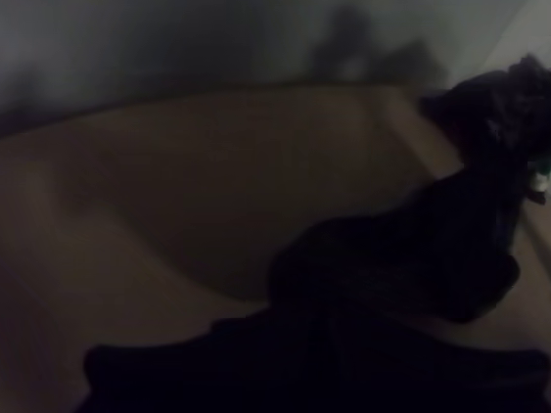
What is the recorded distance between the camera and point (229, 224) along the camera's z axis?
15.02 inches

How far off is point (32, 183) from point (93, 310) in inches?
7.26

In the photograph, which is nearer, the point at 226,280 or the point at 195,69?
the point at 226,280

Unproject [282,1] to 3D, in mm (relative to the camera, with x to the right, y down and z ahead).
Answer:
(2, -378, 542)

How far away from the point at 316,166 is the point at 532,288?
440 mm

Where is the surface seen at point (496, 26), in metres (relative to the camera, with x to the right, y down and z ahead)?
(0.719, -0.617, 0.834)

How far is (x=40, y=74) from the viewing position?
429 millimetres

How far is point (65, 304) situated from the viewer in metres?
0.275

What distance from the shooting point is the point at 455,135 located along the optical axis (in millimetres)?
640

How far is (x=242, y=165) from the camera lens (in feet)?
1.442

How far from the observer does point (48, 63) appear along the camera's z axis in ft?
1.386

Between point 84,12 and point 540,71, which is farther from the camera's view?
point 540,71

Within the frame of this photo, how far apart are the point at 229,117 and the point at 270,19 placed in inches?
9.48

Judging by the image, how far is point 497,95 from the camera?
0.545 meters

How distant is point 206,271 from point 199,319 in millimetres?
53

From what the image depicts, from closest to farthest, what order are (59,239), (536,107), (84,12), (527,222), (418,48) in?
1. (59,239)
2. (84,12)
3. (536,107)
4. (527,222)
5. (418,48)

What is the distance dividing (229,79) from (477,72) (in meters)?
0.966

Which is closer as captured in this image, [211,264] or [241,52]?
[211,264]

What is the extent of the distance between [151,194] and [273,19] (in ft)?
1.354

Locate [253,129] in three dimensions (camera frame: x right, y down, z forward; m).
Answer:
(-0.033, -0.112, 0.487)

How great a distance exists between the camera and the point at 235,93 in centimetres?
52.9

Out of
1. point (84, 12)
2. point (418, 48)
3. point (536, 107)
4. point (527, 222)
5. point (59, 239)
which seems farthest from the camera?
point (418, 48)

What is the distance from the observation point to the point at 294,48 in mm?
655
